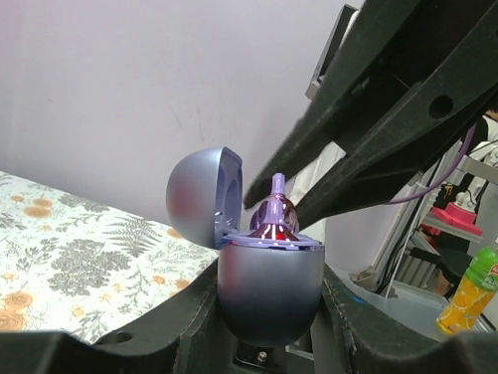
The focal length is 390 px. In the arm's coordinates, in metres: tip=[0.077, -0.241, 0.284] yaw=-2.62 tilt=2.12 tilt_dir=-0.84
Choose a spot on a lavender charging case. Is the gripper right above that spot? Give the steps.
Lavender charging case: pixel (268, 279)
Going straight down, the gripper lands: below the image
Gap right in the image ~ -0.007 m
Gap up in the image ~ -0.058 m (as if seen from straight overhead; perspective puts the point's pixel above the landing spot)
Image right, in the arm's axes = (cos(yaw), sin(yaw)) = (cos(-2.62), sin(-2.62)) = (-0.867, -0.498)
Image up, in the arm's axes = (-sin(yaw), cos(yaw)) = (0.498, -0.867)
Move = gap right * image right + gap up * image up = -0.007 * (-0.867, -0.498) + (-0.058) * (0.498, -0.867) = (-0.023, 0.054) m
New position = tip + move = (0.077, -0.241) + (-0.023, 0.054) = (0.054, -0.187) m
Length of the move = sqrt((-0.023)**2 + 0.054**2) = 0.059 m
Lined up (within 0.02 m)? 0.059 >= 0.02, so no
